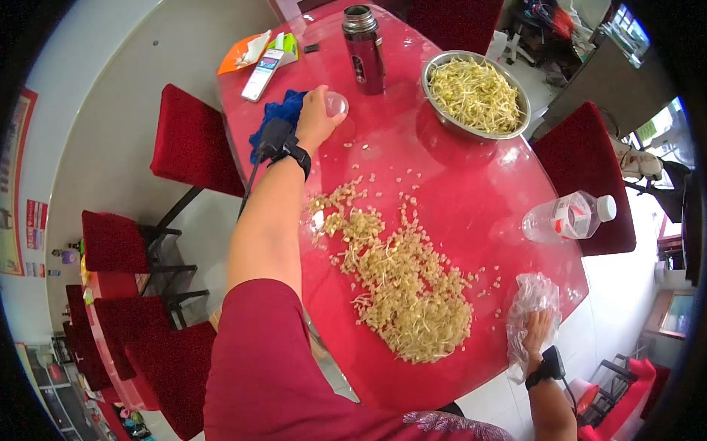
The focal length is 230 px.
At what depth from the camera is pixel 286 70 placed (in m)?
0.527

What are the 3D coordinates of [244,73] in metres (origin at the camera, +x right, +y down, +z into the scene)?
(-0.340, -0.469, 0.564)

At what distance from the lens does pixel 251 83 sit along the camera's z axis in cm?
51.2

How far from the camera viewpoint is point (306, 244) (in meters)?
0.445

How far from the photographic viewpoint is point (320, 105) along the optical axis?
0.370 m

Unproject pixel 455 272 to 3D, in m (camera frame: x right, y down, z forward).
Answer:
(0.183, 0.093, 0.379)

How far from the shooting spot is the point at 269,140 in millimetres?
267

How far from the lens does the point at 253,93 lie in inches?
20.22

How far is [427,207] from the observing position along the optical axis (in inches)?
16.38

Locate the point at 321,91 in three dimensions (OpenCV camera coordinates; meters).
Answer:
(-0.058, -0.238, 0.374)

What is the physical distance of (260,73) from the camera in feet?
1.642

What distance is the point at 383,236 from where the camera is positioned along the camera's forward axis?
1.358 feet
